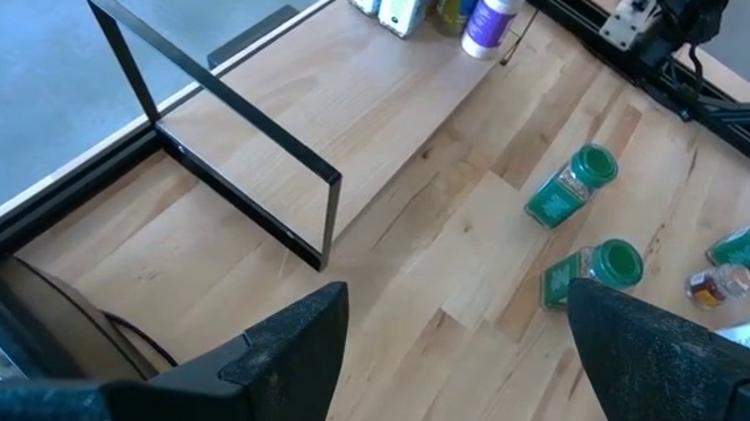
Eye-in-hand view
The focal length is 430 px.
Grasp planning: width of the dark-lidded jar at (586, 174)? ~4.2cm.
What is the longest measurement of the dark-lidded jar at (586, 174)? ~11.0cm.
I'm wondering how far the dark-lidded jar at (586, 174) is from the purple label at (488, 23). ~21.0cm.
